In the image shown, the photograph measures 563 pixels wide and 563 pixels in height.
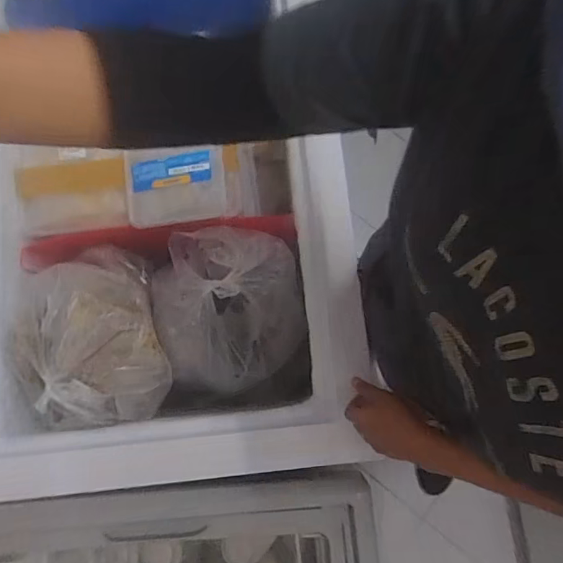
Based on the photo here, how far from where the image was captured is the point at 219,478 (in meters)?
0.652

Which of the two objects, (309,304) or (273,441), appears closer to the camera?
(273,441)

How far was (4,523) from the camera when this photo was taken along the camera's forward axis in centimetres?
62.9

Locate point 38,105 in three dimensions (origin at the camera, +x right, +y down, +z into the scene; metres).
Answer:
(-0.139, -0.101, 0.274)

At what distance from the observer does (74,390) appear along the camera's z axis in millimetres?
723

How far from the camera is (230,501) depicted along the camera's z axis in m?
0.629

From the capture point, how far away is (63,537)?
638mm

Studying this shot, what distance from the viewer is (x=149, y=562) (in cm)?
77.0

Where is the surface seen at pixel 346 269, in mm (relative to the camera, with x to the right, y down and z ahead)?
(103, -19, 756)

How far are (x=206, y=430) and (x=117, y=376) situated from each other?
0.565 ft

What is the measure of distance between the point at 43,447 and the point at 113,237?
35.6 cm

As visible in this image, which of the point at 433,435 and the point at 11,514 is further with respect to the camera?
the point at 11,514

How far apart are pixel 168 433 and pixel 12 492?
22.5 cm

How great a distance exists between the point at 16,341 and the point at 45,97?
0.567m

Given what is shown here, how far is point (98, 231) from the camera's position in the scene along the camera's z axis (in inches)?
32.56

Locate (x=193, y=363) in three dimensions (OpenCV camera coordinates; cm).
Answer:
(-14.3, 13.4, 78.3)

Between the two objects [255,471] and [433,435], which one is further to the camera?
[255,471]

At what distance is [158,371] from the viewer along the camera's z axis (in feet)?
2.506

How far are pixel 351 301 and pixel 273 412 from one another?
0.206m

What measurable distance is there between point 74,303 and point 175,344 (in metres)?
0.167

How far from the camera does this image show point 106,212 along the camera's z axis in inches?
34.01

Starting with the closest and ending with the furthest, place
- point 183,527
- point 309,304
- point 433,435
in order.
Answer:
point 433,435 → point 183,527 → point 309,304

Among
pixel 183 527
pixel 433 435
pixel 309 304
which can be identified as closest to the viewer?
pixel 433 435
